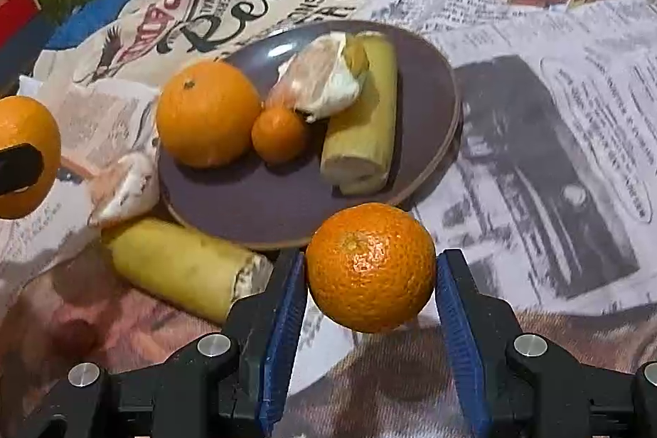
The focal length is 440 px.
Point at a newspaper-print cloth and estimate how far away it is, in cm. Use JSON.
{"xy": [622, 190], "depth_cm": 20.6}
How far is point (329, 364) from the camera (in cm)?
16.8
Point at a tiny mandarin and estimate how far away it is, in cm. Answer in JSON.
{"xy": [370, 261], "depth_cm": 10.5}
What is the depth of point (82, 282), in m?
0.214
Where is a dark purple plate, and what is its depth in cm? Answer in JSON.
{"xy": [259, 206], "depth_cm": 23.8}
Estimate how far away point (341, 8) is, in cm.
42.9
